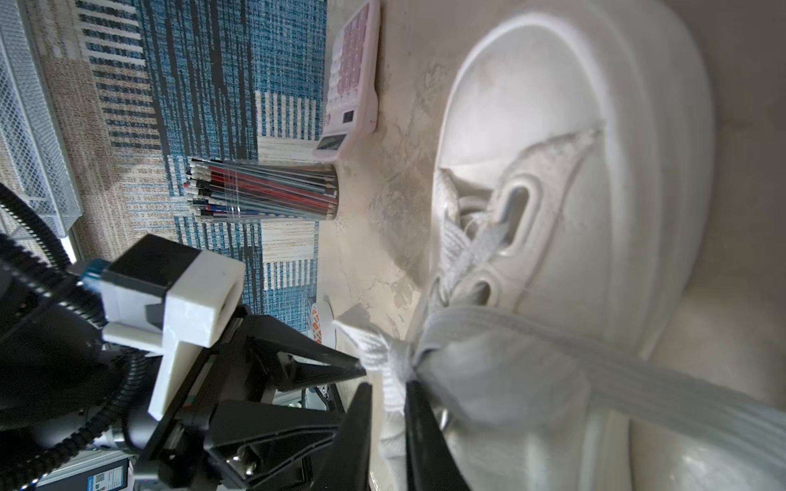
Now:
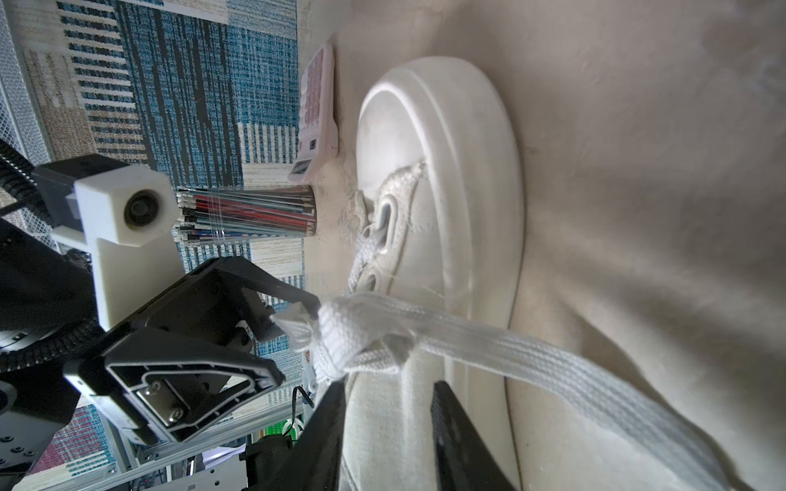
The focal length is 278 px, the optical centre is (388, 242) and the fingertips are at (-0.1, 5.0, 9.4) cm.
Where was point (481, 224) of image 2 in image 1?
[672, 226]
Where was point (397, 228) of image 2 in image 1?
[537, 223]
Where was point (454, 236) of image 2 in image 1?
[635, 240]
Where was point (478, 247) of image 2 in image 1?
[664, 258]
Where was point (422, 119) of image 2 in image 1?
[603, 65]
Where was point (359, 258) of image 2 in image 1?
[466, 259]
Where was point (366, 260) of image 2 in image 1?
[476, 261]
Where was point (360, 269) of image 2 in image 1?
[462, 273]
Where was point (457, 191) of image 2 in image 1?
[650, 174]
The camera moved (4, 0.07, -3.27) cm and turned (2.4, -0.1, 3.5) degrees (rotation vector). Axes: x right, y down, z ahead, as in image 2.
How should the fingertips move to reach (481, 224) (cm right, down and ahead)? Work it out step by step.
Same point in image 1: (672, 226)
Lens distortion: small
Corrected for the turn = (672, 226) rotated by (-2.4, 0.1, -3.5) degrees = (671, 220)
Shift in x = 671 - 481 = 190 px
Pixels from centre = 671 - 388 = 283 px
Depth = (focal length * move right - pixels from centre * move ahead) / shift = (278 * 4 - 283 * (-3.27)) / 190 = (1112 - (-925.41)) / 190 = 2037.41 / 190 = 10.7 cm
Right of the camera = (x - centre x) * depth / focal length = (481 - 388) * 10.7 / 278 = 3.6 cm
Down from the camera = (y - centre y) * depth / focal length = (224 - 242) * 10.7 / 278 = -0.7 cm
From the fingertips = (right, down, depth) - fingertips = (3.6, -0.7, 10.7) - (-0.1, 5.0, 9.4) = (3.7, -5.7, 1.3) cm
Would closing now pinch that exact spot? no
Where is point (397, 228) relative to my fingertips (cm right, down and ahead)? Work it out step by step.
Same point in image 1: (537, 223)
Lens distortion: small
Corrected for the turn = (537, 223) rotated by (-2.4, 0.1, -3.5) degrees = (536, 226)
Shift in x = 536 - 397 = 139 px
Pixels from centre = 536 - 388 = 148 px
Depth = (focal length * move right - pixels from centre * move ahead) / shift = (278 * 4 - 148 * (-3.27)) / 139 = (1112 - (-483.96)) / 139 = 1595.96 / 139 = 11.5 cm
Right of the camera = (x - centre x) * depth / focal length = (397 - 388) * 11.5 / 278 = 0.4 cm
Down from the camera = (y - centre y) * depth / focal length = (228 - 242) * 11.5 / 278 = -0.6 cm
From the fingertips = (right, down, depth) - fingertips = (0.4, -0.6, 11.5) - (-0.1, 5.0, 9.4) = (0.5, -5.6, 2.1) cm
Would closing now pinch that exact spot? no
